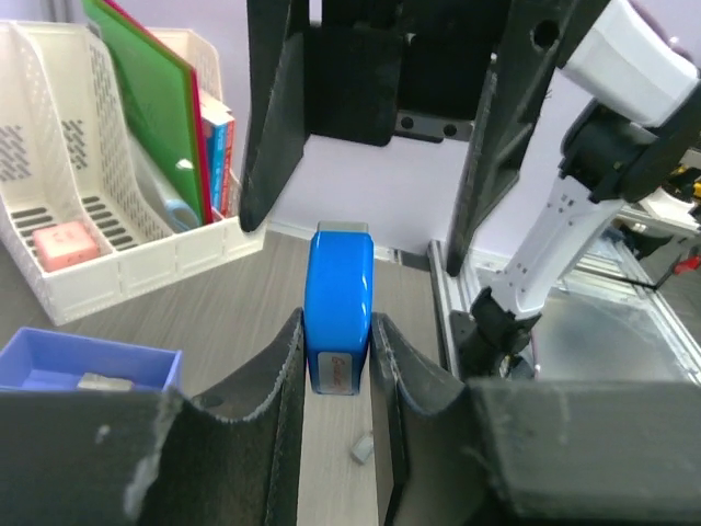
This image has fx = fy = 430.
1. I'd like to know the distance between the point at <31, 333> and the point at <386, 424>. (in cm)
I get 50.6 centimetres.
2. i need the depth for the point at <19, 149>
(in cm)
60.1 centimetres.
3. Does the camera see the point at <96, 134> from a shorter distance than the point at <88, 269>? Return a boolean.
False
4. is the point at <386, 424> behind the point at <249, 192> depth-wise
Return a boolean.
False
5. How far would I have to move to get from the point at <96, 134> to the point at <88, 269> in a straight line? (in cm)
The distance is about 27.3 centimetres.
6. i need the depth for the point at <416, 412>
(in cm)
The depth is 6.1 centimetres.
